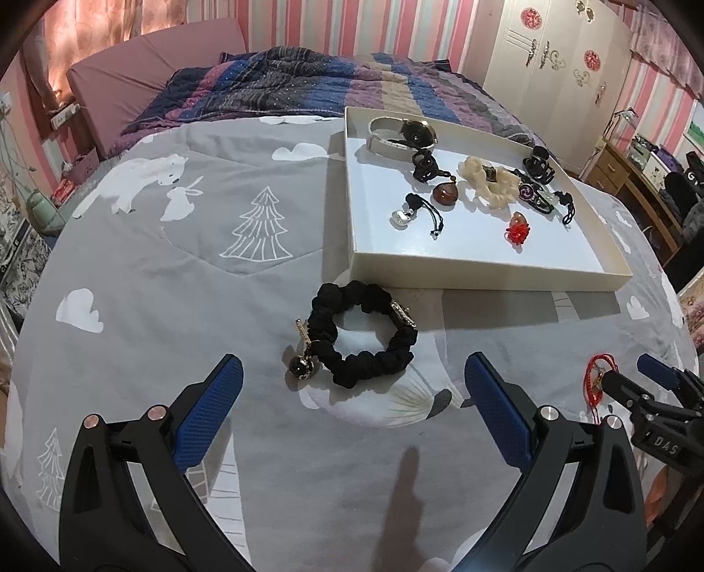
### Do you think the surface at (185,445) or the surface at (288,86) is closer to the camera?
the surface at (185,445)

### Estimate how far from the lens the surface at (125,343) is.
13.1 cm

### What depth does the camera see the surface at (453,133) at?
30.2 cm

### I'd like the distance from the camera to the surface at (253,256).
18.3 cm

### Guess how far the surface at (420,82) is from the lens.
129.5 cm

